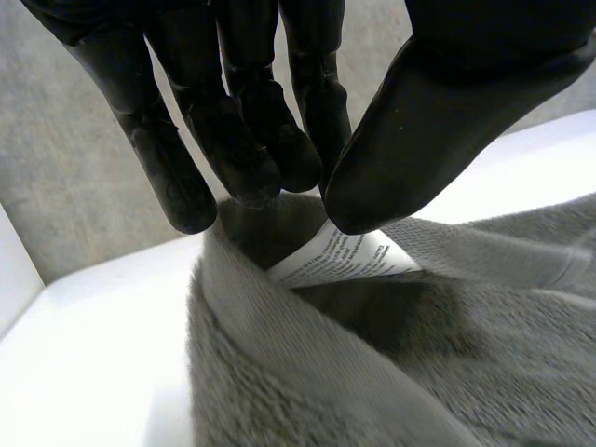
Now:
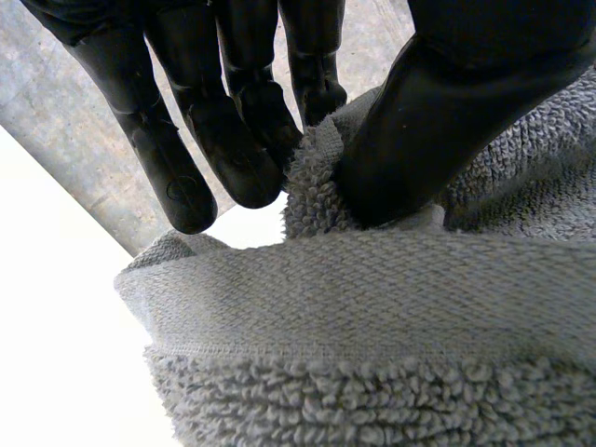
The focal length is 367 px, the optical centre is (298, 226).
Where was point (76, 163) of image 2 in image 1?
[12, 159]
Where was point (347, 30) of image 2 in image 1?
hidden
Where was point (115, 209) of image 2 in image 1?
[36, 214]
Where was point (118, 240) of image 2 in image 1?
[25, 244]
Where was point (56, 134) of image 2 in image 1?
[2, 126]
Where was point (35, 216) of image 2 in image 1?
out of view
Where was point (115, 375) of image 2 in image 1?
out of view
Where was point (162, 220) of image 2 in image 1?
[80, 237]
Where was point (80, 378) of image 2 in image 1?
out of view
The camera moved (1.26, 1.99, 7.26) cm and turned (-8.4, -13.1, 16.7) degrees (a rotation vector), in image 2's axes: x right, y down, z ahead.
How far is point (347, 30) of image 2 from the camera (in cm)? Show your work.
Match in image 1: hidden, so can't triangulate
Estimated depth ≈ 56.0 cm
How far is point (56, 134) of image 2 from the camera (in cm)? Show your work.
Match in image 1: (2, 126)
Lens distortion: small
Corrected for the turn = (2, 126) rotated by (8.4, 13.1, -16.7) degrees = (93, 155)
Disparity in x = 93 − 56 = 37 px
Pixels from centre = 93 − 298 = -205 px
Depth = (focal length × move right − pixels from centre × move ahead) ÷ disparity = (367 × 1.26 − (-205) × 7.26) ÷ 37 = (462.42 − (-1488.3)) ÷ 37 = 1950.72 ÷ 37 = 52.7 cm
